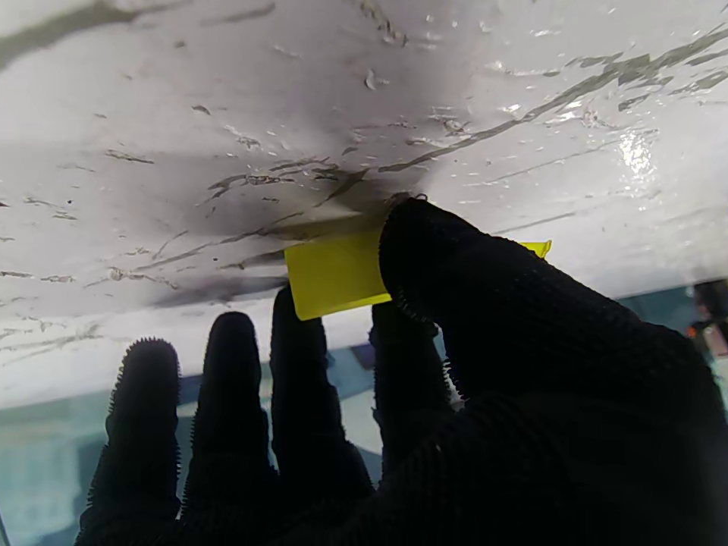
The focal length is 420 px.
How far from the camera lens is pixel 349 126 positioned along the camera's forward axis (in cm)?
6.5

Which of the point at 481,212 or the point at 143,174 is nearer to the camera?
the point at 143,174

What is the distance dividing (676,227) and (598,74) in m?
0.171

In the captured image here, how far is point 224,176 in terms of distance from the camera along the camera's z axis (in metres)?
0.069

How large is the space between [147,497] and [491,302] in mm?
96

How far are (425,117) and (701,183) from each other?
0.124 meters

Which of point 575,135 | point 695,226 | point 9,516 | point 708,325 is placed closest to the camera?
point 575,135

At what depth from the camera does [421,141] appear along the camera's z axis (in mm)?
75

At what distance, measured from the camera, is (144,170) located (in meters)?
0.061

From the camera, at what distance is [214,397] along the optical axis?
116 millimetres

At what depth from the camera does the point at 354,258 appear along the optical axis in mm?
104

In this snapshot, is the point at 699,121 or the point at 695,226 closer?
the point at 699,121

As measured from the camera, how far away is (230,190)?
0.073 meters

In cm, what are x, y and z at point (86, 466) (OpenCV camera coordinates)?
(-30.7, 21.4, 44.0)

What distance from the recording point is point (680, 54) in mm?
67

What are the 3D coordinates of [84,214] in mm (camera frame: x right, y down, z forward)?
(-48, -10, 69)

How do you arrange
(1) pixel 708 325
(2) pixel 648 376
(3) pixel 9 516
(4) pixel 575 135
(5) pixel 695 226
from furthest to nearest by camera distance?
(1) pixel 708 325 > (3) pixel 9 516 > (5) pixel 695 226 > (4) pixel 575 135 > (2) pixel 648 376

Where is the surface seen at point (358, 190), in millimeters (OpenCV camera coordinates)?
(-1, -17, 86)

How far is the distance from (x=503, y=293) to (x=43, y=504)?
21.63 inches

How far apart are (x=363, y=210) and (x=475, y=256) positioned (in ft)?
0.100

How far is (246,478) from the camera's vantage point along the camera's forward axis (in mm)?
102

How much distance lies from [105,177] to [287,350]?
0.236ft

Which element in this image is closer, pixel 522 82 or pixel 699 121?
pixel 522 82
